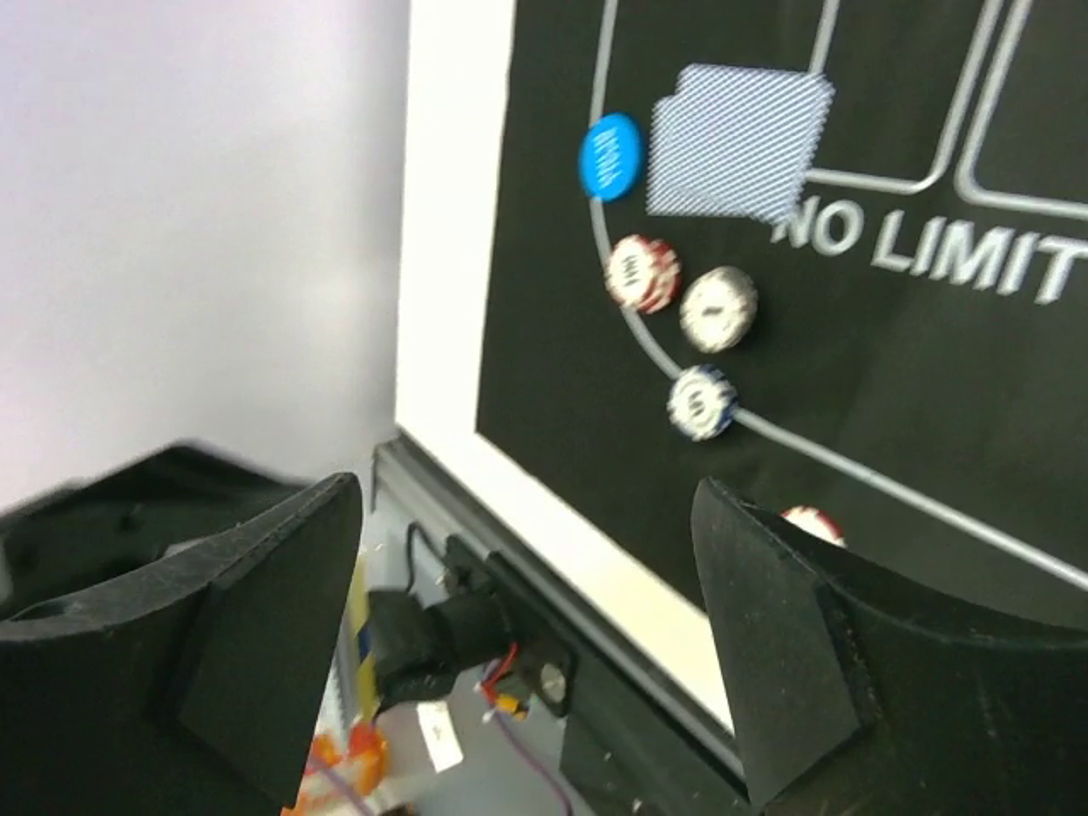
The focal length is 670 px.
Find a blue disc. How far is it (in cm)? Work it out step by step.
Location: (609, 160)
Endpoints: (611, 114), (611, 199)
Size in pixels = 199 - 114 = 85 px
Physical size: about 5.1 cm
Distance = focal length * physical size / size in pixels = 670 * 5.1 / 85 = 40.2 cm
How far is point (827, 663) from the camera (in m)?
0.08
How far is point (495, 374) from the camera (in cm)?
56.6
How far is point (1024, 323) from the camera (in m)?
0.25
